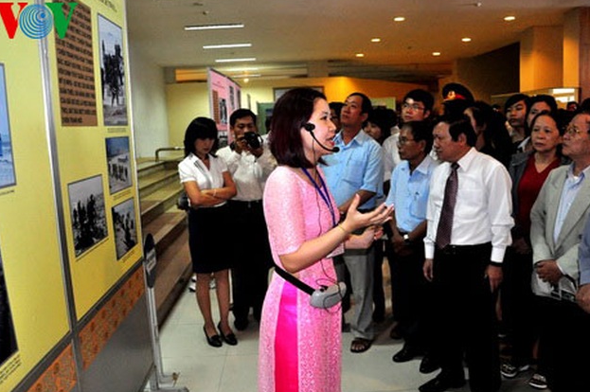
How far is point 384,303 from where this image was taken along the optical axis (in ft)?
12.4

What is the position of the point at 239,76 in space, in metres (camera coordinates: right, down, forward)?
(-1.73, -3.72, 15.09)

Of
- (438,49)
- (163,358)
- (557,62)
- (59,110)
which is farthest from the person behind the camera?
(438,49)

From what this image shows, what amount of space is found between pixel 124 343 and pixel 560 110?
3.14 m

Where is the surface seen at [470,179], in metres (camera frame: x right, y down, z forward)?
(0.85, -0.08, 2.34)

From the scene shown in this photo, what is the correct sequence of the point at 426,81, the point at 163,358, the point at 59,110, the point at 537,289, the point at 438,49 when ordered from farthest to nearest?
the point at 426,81, the point at 438,49, the point at 163,358, the point at 537,289, the point at 59,110

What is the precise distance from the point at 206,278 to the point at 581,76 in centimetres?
760

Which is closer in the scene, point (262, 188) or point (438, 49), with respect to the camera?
point (262, 188)

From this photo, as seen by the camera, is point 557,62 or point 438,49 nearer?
point 557,62

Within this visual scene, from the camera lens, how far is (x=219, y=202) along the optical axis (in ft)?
10.3

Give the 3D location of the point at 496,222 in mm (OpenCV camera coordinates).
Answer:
(952, 127, 2280)

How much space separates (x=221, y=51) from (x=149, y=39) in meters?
2.13

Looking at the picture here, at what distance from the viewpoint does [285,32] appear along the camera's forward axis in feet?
30.4

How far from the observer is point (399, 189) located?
3.06 metres

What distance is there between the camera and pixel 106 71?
2.04 meters

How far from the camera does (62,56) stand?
161 cm

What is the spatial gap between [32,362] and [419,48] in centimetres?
1175

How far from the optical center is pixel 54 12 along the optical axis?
5.12 ft

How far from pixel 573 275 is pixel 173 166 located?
34.0 feet

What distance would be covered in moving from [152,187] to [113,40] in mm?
6299

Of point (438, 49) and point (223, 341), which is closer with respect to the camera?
point (223, 341)

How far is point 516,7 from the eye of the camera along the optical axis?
775 centimetres

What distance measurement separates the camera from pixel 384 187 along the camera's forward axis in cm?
419
